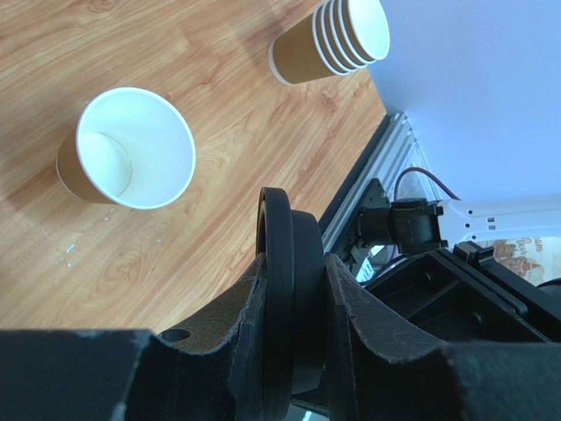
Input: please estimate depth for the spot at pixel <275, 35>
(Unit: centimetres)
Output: 52.9 centimetres.
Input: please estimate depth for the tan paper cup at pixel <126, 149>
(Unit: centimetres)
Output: 35.4 centimetres.
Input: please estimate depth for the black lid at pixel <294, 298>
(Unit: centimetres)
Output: 11.8 centimetres.
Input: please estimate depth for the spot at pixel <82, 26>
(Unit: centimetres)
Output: 34.6 centimetres.
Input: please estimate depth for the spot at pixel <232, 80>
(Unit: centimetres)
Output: 46.8 centimetres.
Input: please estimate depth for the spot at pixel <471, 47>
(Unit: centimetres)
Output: 66.4 centimetres.
